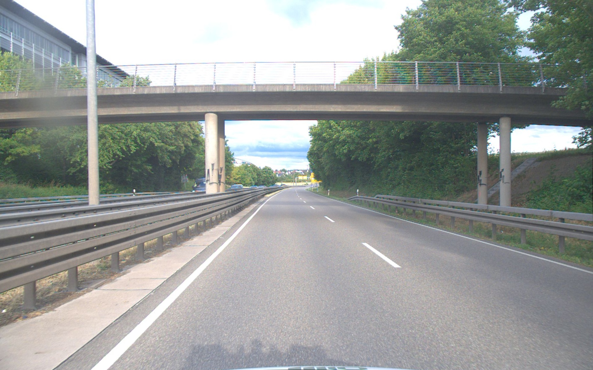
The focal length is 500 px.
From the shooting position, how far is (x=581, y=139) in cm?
1794

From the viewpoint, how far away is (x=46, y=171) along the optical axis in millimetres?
50921

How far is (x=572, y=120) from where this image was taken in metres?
25.7

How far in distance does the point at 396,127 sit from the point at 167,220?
2950 cm

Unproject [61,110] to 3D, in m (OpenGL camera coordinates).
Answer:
(-11.42, 3.24, -23.80)

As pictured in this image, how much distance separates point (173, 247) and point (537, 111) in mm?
18243

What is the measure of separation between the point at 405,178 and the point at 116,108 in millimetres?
26942

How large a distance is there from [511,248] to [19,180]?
4567 centimetres

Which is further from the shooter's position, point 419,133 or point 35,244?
point 419,133

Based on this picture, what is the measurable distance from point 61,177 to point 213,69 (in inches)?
1535

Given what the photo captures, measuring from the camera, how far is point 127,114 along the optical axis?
79.3 feet

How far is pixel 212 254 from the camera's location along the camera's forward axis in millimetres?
10728

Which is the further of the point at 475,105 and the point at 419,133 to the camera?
the point at 419,133

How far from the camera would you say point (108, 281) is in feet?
25.8

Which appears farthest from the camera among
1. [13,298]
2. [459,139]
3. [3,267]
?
[459,139]

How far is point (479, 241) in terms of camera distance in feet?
45.4

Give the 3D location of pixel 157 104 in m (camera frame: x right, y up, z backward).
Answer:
(-6.80, 3.46, -23.54)

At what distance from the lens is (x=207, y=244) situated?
12824 mm

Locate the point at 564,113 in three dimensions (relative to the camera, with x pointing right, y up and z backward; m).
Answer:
(12.11, 3.00, -22.97)

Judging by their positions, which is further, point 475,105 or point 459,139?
point 459,139

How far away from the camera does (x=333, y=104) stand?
76.4 ft

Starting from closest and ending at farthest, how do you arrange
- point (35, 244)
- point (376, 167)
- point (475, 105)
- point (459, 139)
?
point (35, 244) < point (475, 105) < point (459, 139) < point (376, 167)

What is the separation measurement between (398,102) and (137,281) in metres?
17.4
